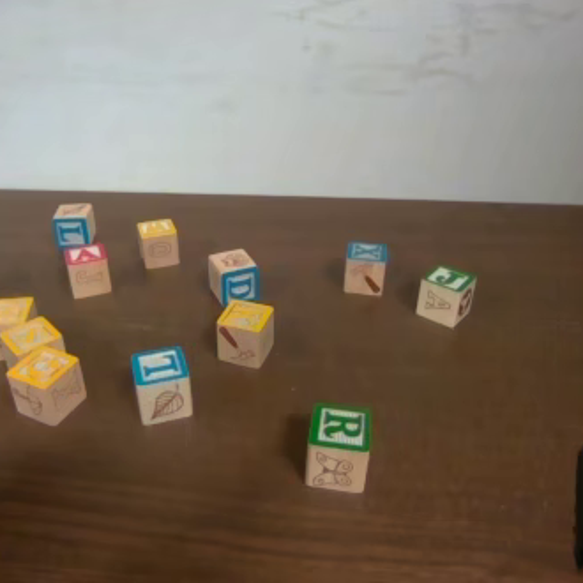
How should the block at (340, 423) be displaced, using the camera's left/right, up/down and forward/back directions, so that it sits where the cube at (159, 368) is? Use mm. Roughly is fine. Left 99 mm, up 21 mm, forward 39 mm.
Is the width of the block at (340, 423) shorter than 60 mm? Yep.
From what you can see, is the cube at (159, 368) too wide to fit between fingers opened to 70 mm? Nope.
